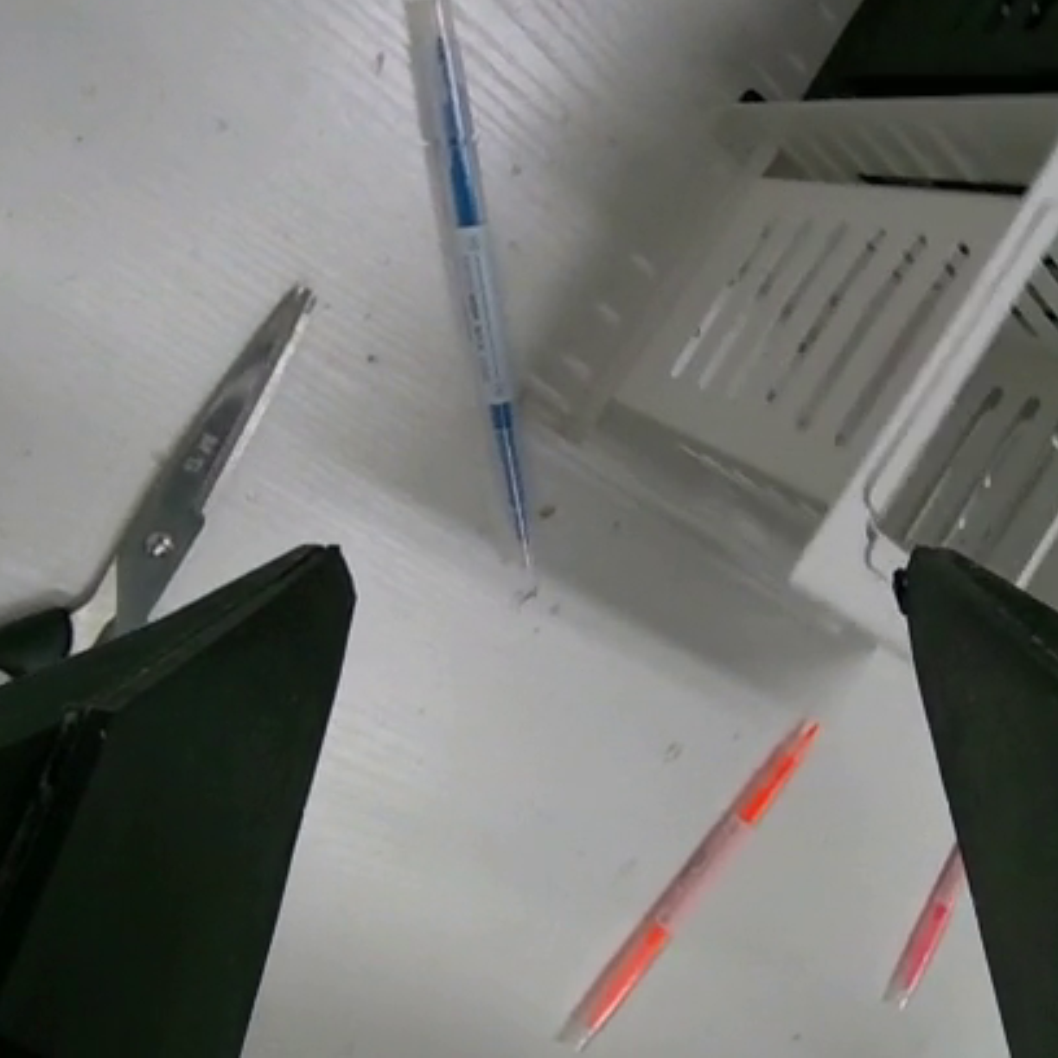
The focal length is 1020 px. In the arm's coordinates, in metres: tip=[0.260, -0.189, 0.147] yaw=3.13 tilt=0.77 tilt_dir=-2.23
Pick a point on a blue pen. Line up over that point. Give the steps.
Blue pen: at (470, 281)
Going straight down, the gripper lands at: (372, 373)
Error right in the picture ≈ 0.028 m
Error up in the picture ≈ 0.022 m
Picture right, in the arm's axes = (cos(yaw), sin(yaw)) = (cos(3.13), sin(3.13)) = (-1.000, 0.012)
Picture up, in the arm's axes = (-sin(yaw), cos(yaw)) = (-0.012, -1.000)
Move = error right · picture right + error up · picture up = 0.028 · (-1.000, 0.012) + 0.022 · (-0.012, -1.000) = (-0.028, -0.022) m
Target = tip + move = (0.260, -0.189) + (-0.028, -0.022) = (0.232, -0.211) m
Distance to move = √((-0.028)² + (-0.022)²) = 0.036 m
Already lined up (within 0.02 m)? 0.036 ≥ 0.02, so no
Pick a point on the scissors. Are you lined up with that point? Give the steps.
Scissors: at (193, 475)
Going straight down, the gripper lands at: (372, 373)
Error right in the picture ≈ -0.047 m
Error up in the picture ≈ -0.021 m
Picture right, in the arm's axes = (cos(yaw), sin(yaw)) = (cos(3.13), sin(3.13)) = (-1.000, 0.012)
Picture up, in the arm's axes = (-sin(yaw), cos(yaw)) = (-0.012, -1.000)
Move = error right · picture right + error up · picture up = -0.047 · (-1.000, 0.012) + (-0.021) · (-0.012, -1.000) = (0.047, 0.020) m
Target = tip + move = (0.260, -0.189) + (0.047, 0.020) = (0.307, -0.169) m
Distance to move = √(0.047² + 0.020²) = 0.051 m
Lined up (within 0.02 m)? 0.051 ≥ 0.02, so no
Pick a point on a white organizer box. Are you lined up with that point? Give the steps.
White organizer box: at (867, 333)
Going straight down, the gripper lands at: (372, 373)
Error right in the picture ≈ 0.075 m
Error up in the picture ≈ 0.021 m
Picture right, in the arm's axes = (cos(yaw), sin(yaw)) = (cos(3.13), sin(3.13)) = (-1.000, 0.012)
Picture up, in the arm's axes = (-sin(yaw), cos(yaw)) = (-0.012, -1.000)
Move = error right · picture right + error up · picture up = 0.075 · (-1.000, 0.012) + 0.021 · (-0.012, -1.000) = (-0.075, -0.020) m
Target = tip + move = (0.260, -0.189) + (-0.075, -0.020) = (0.185, -0.209) m
Distance to move = √((-0.075)² + (-0.020)²) = 0.078 m
Lined up (within 0.02 m)? 0.078 ≥ 0.02, so no
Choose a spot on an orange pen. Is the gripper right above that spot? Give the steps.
Orange pen: at (701, 872)
Going straight down, the gripper lands at: (372, 373)
Error right in the picture ≈ 0.103 m
Error up in the picture ≈ -0.204 m
Picture right, in the arm's axes = (cos(yaw), sin(yaw)) = (cos(3.13), sin(3.13)) = (-1.000, 0.012)
Picture up, in the arm's axes = (-sin(yaw), cos(yaw)) = (-0.012, -1.000)
Move = error right · picture right + error up · picture up = 0.103 · (-1.000, 0.012) + (-0.204) · (-0.012, -1.000) = (-0.101, 0.205) m
Target = tip + move = (0.260, -0.189) + (-0.101, 0.205) = (0.159, 0.016) m
Distance to move = √((-0.101)² + 0.205²) = 0.229 m
Lined up (within 0.02 m)? 0.229 ≥ 0.02, so no
